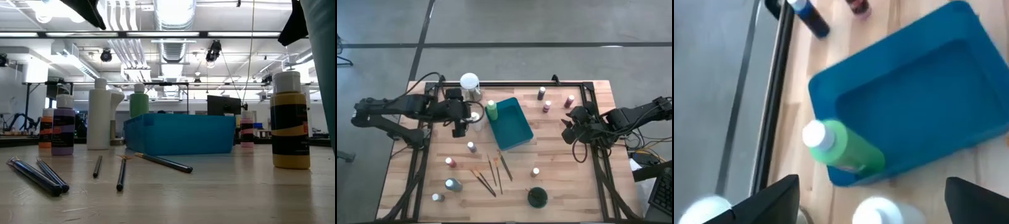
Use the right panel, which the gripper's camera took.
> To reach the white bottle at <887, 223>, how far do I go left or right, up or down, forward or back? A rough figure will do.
24 millimeters right, 96 millimeters down, 103 millimeters forward.
